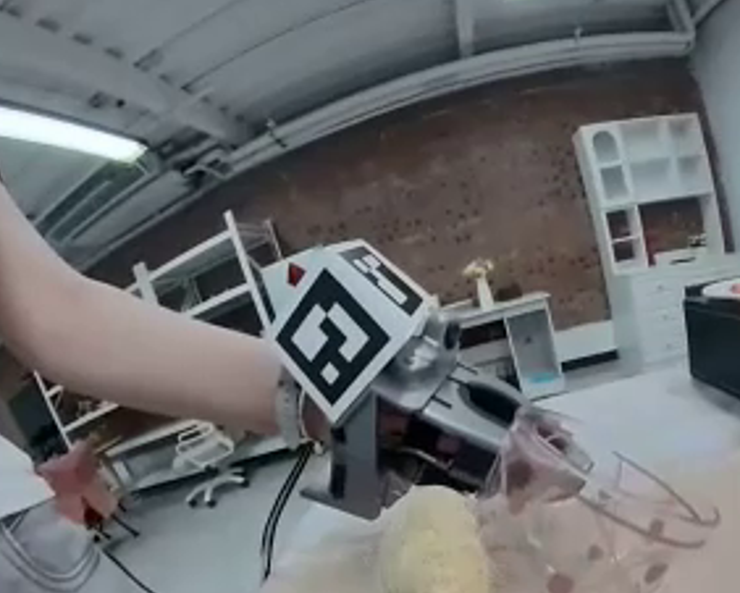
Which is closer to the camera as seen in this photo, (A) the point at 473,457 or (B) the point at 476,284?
(A) the point at 473,457

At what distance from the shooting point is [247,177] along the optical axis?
11.633 feet

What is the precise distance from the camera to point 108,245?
12.457 feet

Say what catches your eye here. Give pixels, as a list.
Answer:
- loofah brush (434, 544)

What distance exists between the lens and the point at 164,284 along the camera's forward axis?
3.43 m

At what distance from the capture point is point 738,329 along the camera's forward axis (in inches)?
10.78

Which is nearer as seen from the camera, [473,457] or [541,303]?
[473,457]

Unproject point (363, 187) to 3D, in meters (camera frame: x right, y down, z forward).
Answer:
(-0.062, -0.863, 3.316)

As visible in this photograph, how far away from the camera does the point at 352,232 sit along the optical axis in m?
3.35

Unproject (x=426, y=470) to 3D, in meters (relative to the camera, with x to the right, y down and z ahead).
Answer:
(0.033, 0.107, 0.228)

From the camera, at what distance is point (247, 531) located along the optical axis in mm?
2057

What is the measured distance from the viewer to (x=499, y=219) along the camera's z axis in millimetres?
3064

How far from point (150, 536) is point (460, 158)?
364.9 cm

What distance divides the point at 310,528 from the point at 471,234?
3.00 m

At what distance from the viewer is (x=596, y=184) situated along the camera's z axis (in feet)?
8.87

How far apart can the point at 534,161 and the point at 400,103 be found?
1.07m

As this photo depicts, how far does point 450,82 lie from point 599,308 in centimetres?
202.9

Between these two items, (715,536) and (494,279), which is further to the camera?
(494,279)
